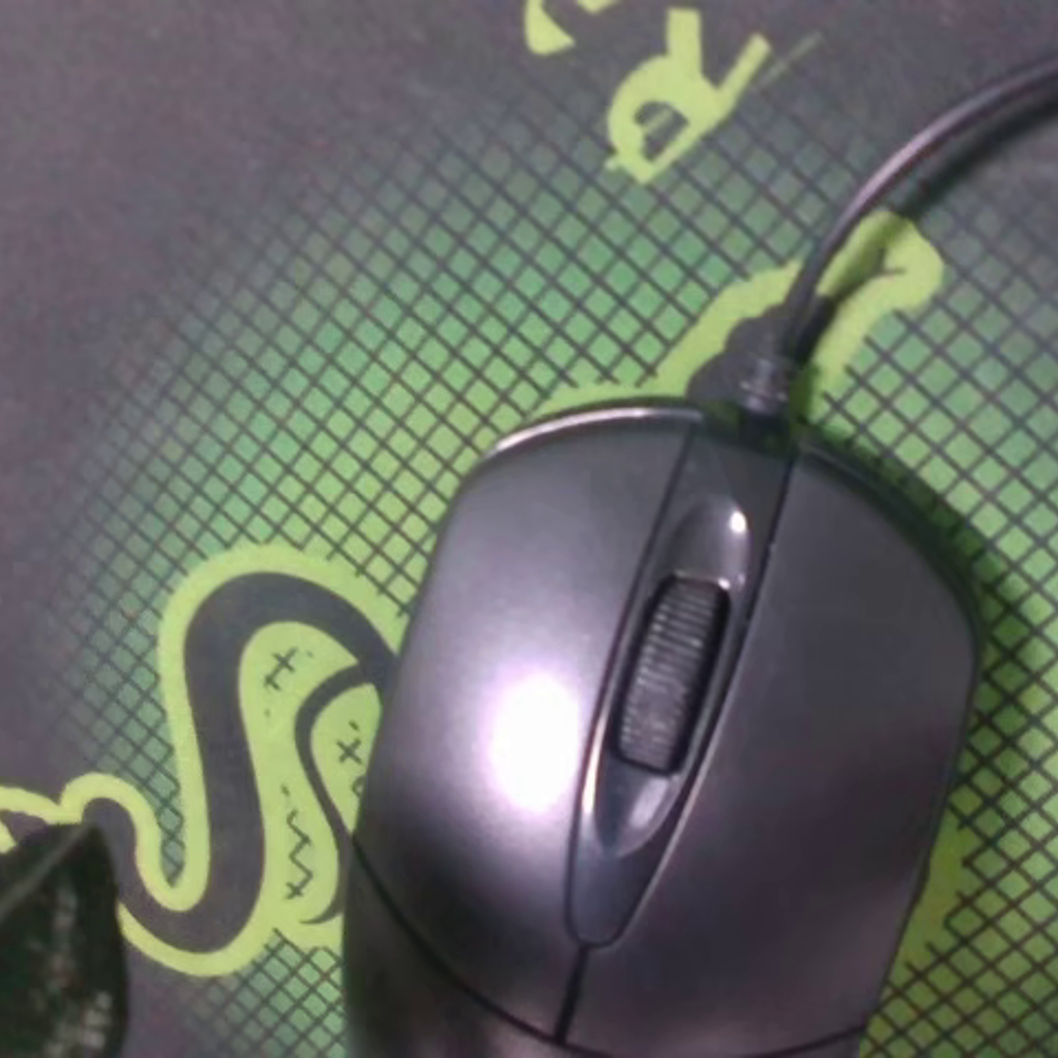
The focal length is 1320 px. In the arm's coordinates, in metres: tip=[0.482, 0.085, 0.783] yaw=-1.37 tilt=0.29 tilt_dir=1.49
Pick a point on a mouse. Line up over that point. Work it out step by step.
Mouse: pixel (664, 752)
Where the gripper would land: (649, 821)
Offset right in the image ≈ 0.001 m
Offset up in the image ≈ 0.006 m
Image right, in the arm's axes = (cos(yaw), sin(yaw)) = (cos(-1.37), sin(-1.37)) = (0.199, -0.980)
Image up, in the arm's axes = (-sin(yaw), cos(yaw)) = (0.980, 0.199)
Move = offset right * image right + offset up * image up = 0.001 * (0.199, -0.980) + 0.006 * (0.980, 0.199) = (0.006, 0.000) m
New position = tip + move = (0.482, 0.085) + (0.006, 0.000) = (0.488, 0.085) m
Distance to move = sqrt(0.006^2 + 0.000^2) = 0.006 m
Lined up before moving (within 0.02 m)? 0.006 < 0.02, so yes
